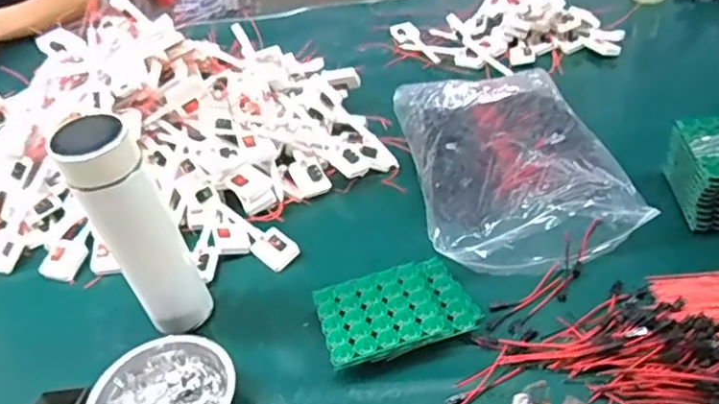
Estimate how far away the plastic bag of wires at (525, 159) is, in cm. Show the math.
Edges: (424, 208), (657, 210)
Actual span ≈ 28.2 cm
Span in the image = √((657 − 424)² + (210 − 208)²) = 233 px
Focal length ≈ 610 px
Depth = focal length × actual span ÷ span in the image = 610 × 28.2 ÷ 233 = 73.8 cm
